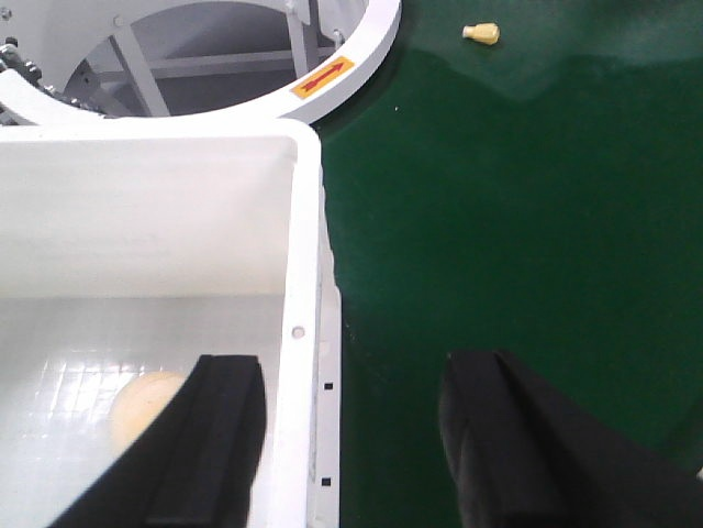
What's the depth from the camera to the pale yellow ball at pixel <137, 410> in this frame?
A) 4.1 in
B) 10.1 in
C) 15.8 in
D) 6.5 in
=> C)
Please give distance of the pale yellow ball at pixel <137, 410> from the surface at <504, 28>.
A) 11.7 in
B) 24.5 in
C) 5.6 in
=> B)
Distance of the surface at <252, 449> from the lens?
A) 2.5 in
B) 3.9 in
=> B)
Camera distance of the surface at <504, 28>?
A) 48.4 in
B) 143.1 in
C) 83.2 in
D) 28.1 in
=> D)
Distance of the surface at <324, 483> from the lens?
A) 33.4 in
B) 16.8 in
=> B)
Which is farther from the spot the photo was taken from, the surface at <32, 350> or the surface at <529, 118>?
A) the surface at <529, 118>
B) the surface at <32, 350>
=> A)
